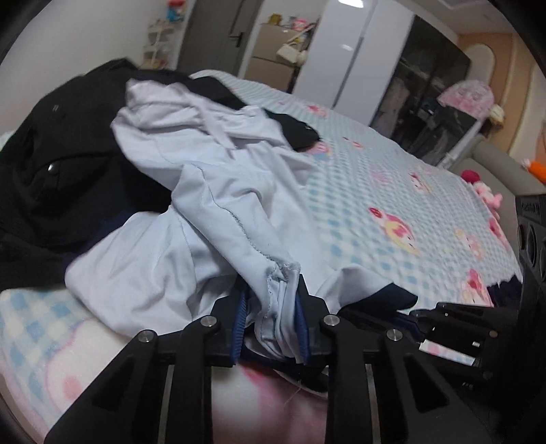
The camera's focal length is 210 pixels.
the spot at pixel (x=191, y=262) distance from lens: 11 cm
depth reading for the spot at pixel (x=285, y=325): 9 cm
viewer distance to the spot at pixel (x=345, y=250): 24 cm
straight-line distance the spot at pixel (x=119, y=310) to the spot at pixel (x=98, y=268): 4 cm
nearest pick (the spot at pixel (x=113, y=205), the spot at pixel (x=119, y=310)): the spot at pixel (x=119, y=310)
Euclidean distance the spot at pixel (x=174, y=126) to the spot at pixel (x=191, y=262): 12 cm
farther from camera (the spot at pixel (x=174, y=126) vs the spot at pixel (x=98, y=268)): the spot at pixel (x=174, y=126)
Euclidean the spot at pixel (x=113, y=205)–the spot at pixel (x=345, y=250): 25 cm
